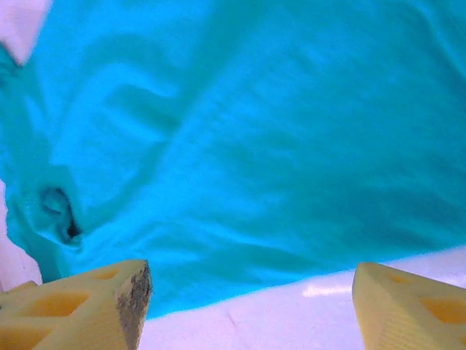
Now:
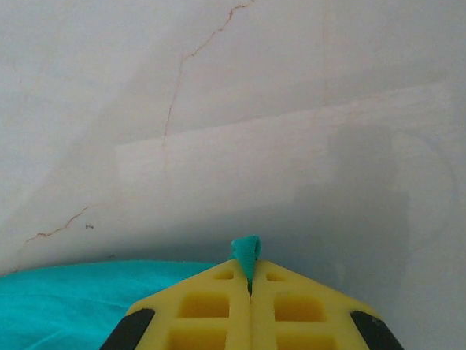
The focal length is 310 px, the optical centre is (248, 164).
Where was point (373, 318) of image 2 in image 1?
on the gripper
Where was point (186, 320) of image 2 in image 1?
on the gripper
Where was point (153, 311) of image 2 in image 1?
on the gripper
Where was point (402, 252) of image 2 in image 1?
out of view
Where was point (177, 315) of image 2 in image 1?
on the gripper
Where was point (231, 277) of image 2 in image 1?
on the gripper
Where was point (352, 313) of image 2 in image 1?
on the gripper
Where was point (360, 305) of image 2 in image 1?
on the gripper
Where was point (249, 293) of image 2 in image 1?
on the gripper
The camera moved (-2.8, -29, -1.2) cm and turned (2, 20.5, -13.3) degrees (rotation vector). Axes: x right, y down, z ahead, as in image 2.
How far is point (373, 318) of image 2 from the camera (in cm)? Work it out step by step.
Same point in image 1: it moves with the camera, so can't triangulate
Estimated depth ≈ 6.0 cm
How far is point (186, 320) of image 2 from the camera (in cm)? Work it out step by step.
Same point in image 1: it moves with the camera, so can't triangulate
Estimated depth ≈ 6.0 cm
